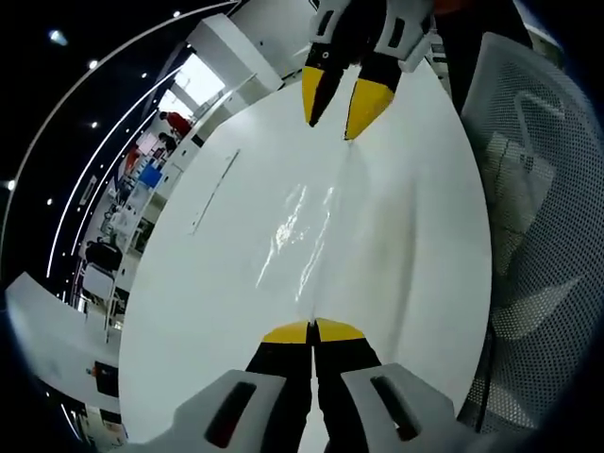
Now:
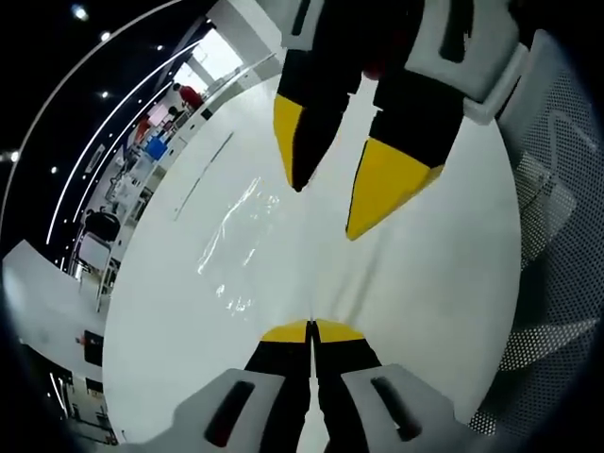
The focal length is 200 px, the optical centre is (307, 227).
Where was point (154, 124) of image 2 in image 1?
[143, 153]
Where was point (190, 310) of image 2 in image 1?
[228, 301]
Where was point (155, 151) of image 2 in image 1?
[149, 179]
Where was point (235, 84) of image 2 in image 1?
[221, 108]
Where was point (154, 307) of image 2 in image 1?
[182, 312]
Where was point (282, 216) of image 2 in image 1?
[306, 206]
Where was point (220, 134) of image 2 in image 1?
[224, 153]
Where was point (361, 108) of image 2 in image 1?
hidden
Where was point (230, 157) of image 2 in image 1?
[242, 171]
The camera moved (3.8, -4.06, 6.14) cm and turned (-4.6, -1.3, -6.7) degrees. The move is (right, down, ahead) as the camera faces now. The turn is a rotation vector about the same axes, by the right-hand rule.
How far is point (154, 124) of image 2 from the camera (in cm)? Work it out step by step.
Same point in image 1: (143, 153)
Lens distortion: too large to triangulate
Estimated depth ≈ 306.9 cm
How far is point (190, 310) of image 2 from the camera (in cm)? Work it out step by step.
Same point in image 1: (228, 301)
Lens distortion: too large to triangulate
Estimated depth ≈ 23.3 cm
